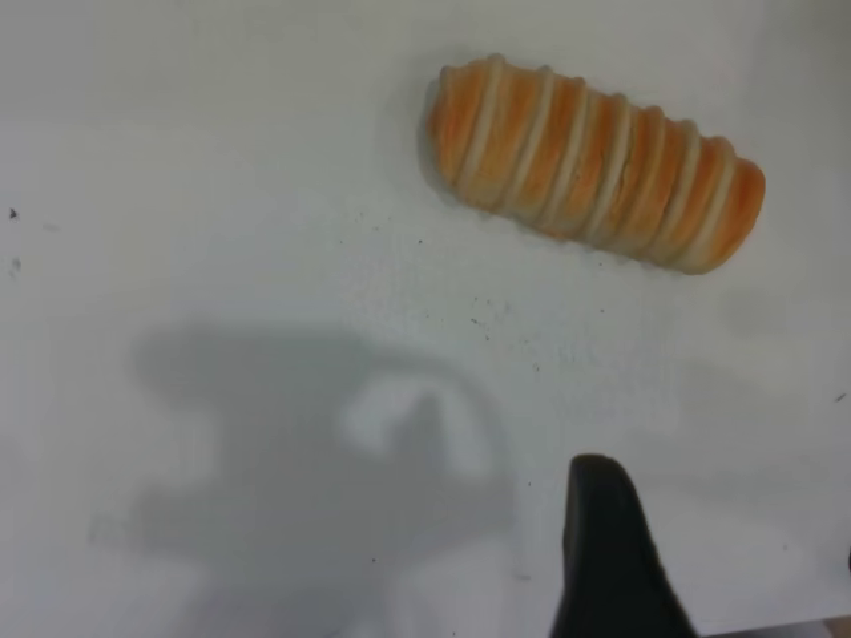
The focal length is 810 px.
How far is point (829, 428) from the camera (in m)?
0.354
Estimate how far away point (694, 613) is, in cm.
33.5
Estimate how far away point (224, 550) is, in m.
0.301
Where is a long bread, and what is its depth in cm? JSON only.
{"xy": [596, 162], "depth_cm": 30.0}
